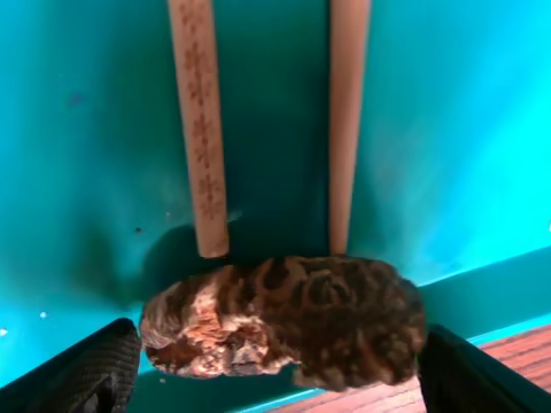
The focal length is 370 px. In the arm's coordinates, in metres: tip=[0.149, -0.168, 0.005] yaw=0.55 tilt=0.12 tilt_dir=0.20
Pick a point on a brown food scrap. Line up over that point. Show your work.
Brown food scrap: at (323, 313)
Where the gripper would land: (276, 339)
Gap right in the image ≈ 0.009 m
Gap up in the image ≈ 0.017 m
Image right, in the arm's axes = (cos(yaw), sin(yaw)) = (cos(0.55), sin(0.55)) = (0.853, 0.523)
Image up, in the arm's axes = (-sin(yaw), cos(yaw)) = (-0.523, 0.853)
Move = gap right × image right + gap up × image up = 0.009 × (0.853, 0.523) + 0.017 × (-0.523, 0.853) = (-0.001, 0.019) m
Goal = tip + move = (0.149, -0.168) + (-0.001, 0.019) = (0.148, -0.149) m
Length of the move = √((-0.001)² + 0.019²) = 0.019 m
Lined up before the move (within 0.02 m)? 0.019 < 0.02, so yes
